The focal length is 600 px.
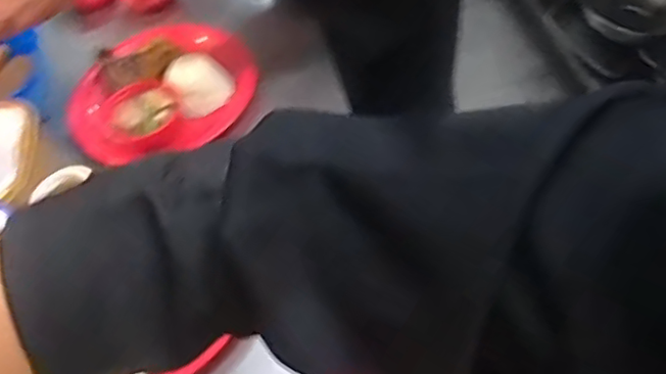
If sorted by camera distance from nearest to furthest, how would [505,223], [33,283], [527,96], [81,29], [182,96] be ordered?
[505,223] → [33,283] → [182,96] → [81,29] → [527,96]

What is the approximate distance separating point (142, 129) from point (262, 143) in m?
0.584

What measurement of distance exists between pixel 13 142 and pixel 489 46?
1241 millimetres

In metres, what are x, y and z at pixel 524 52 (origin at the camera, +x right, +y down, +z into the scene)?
(0.536, -0.376, 1.628)

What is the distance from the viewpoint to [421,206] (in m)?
0.177

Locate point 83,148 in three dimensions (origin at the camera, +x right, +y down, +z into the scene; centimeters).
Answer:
(-32.0, -5.0, 79.2)

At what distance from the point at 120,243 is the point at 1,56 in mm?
637

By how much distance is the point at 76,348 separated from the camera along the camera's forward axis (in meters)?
0.213

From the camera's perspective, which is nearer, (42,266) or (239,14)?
(42,266)

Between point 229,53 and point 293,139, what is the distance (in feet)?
2.216

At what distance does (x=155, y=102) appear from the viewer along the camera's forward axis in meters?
0.788

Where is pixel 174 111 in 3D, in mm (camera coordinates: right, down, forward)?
(-204, -97, 783)

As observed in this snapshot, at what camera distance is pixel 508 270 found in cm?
16.4

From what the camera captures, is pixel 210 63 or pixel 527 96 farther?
pixel 527 96

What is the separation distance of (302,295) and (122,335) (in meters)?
0.067

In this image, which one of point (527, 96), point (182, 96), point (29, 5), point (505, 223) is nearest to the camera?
point (505, 223)

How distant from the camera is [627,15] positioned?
5.394 feet

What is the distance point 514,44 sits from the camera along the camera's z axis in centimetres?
161.6

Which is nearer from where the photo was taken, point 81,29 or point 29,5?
point 29,5

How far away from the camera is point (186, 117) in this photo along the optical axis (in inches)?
31.65

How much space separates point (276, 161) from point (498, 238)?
3.31 inches

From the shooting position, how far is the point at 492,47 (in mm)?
1624

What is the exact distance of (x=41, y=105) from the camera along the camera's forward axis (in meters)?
0.816
